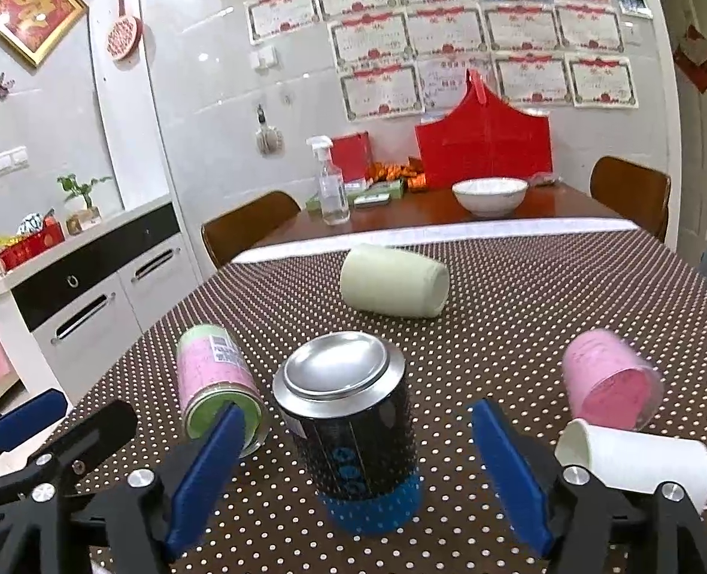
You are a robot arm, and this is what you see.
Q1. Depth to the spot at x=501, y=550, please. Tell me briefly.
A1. In camera coordinates, the spot at x=501, y=550 has a depth of 15.3 cm.

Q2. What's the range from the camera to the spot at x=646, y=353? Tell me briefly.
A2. Relative to the camera, the spot at x=646, y=353 sits at a depth of 25.9 cm.

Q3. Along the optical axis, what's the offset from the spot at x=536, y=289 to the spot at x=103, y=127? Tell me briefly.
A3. The spot at x=103, y=127 sits deeper in the scene than the spot at x=536, y=289, by 97.5 cm.

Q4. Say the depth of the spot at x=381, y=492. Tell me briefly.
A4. The camera sees the spot at x=381, y=492 at a depth of 16.6 cm.

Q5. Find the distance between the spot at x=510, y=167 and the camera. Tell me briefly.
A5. Along the camera's viewing axis, the spot at x=510, y=167 is 99.3 cm out.

